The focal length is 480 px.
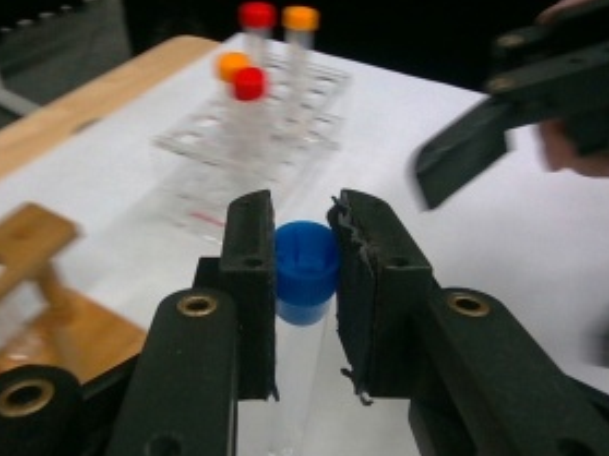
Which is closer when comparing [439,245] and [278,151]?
[278,151]

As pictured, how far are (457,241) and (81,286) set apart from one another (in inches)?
10.41

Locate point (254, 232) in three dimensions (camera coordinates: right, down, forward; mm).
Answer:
(-9, 1, 83)

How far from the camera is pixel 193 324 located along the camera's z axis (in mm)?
65

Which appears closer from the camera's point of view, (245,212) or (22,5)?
(245,212)

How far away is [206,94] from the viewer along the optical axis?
0.491 meters

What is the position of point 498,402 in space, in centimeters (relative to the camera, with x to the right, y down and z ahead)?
(2.1, 1.9, 5.4)

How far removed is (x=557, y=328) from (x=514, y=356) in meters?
0.281

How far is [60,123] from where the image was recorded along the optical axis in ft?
1.540

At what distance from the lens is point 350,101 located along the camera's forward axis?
499 mm

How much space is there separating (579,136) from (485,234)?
0.194 metres

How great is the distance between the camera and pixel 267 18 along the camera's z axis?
1.097 ft

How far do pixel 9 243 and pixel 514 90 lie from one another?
0.219m

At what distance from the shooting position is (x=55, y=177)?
37.7 centimetres

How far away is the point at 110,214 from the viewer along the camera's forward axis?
0.351m

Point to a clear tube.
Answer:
(302,324)

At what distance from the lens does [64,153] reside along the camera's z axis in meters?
0.402

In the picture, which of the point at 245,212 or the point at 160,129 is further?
the point at 160,129
